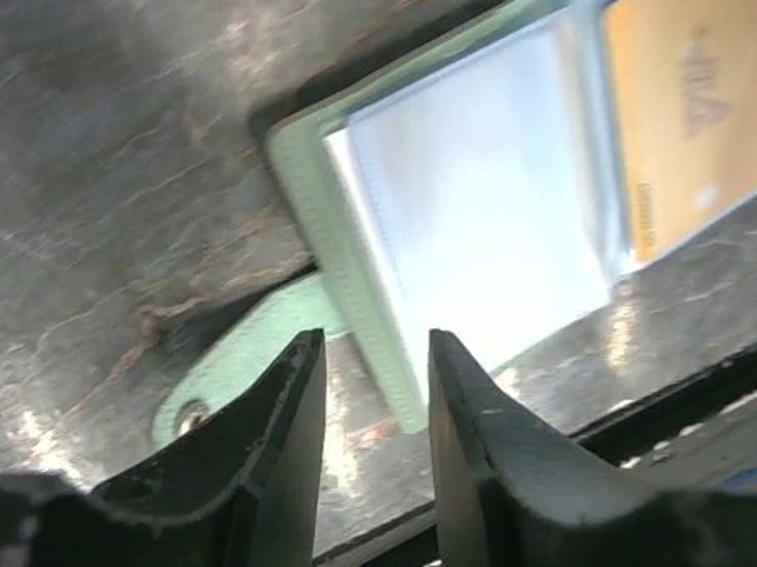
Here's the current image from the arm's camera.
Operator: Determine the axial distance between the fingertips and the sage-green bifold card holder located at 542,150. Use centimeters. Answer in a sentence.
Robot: For the fingertips to be even with the sage-green bifold card holder located at 542,150, the arm must advance 5.0cm.
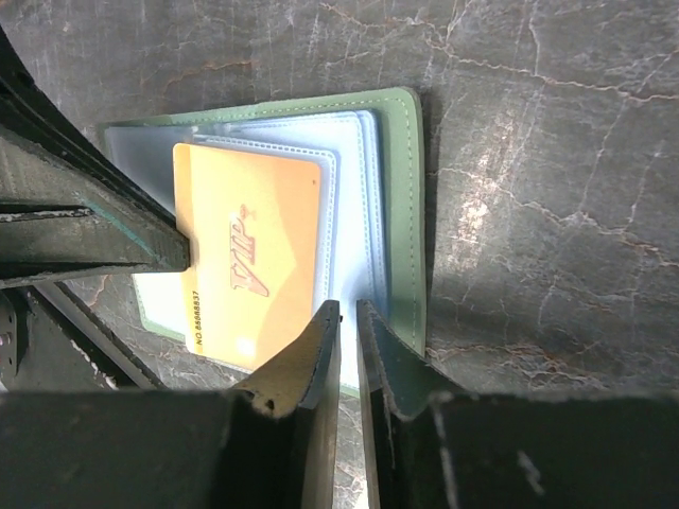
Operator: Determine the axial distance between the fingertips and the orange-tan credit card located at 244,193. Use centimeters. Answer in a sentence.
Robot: For the fingertips to be even with the orange-tan credit card located at 244,193, the arm must advance 3.5cm.
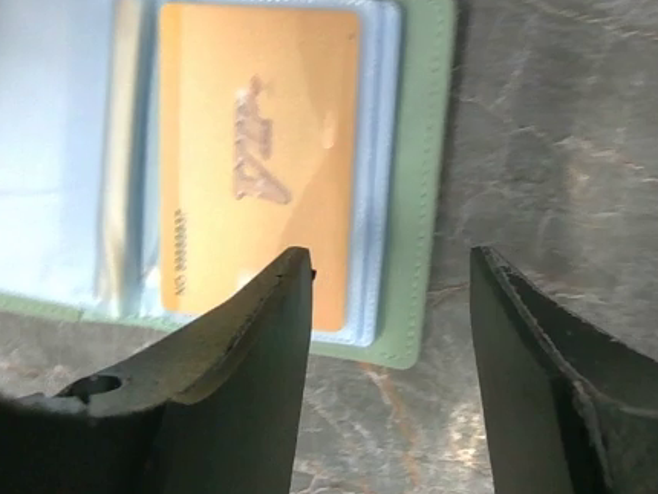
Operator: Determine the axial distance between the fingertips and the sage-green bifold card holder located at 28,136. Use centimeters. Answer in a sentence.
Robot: For the fingertips to be even with the sage-green bifold card holder located at 28,136, the arm must advance 4.7cm.
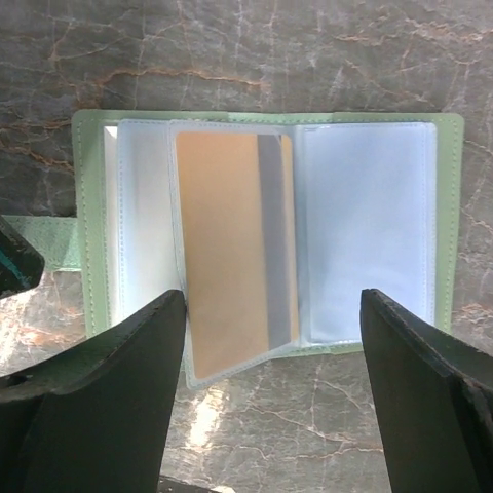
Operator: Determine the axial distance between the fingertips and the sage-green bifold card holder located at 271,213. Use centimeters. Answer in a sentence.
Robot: For the fingertips to be even with the sage-green bifold card holder located at 271,213, the arm must advance 4.1cm.
